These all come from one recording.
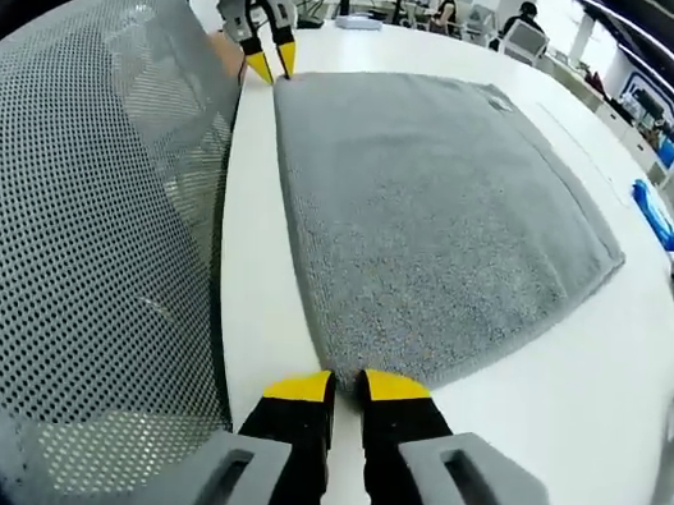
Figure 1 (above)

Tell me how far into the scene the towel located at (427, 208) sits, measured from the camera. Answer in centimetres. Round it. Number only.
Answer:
18
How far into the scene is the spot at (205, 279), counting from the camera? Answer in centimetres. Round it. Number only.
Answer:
15
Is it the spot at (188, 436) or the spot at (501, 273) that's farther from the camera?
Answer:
spot at (501, 273)
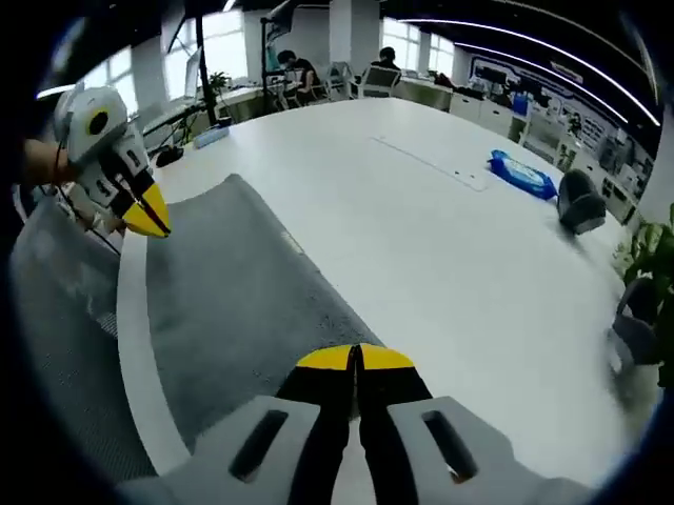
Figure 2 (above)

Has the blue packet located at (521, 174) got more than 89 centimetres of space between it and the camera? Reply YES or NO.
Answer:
NO.
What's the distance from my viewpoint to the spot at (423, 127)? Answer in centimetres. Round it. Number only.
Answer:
57
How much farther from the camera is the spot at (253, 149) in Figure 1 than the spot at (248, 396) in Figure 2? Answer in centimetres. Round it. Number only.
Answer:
8
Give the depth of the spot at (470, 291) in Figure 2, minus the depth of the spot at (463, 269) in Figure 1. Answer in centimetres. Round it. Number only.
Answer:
4
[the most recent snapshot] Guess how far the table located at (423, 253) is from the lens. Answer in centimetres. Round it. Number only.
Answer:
23
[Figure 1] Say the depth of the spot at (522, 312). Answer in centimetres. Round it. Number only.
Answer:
15
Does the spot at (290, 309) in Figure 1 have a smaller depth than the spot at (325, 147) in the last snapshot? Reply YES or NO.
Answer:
YES.
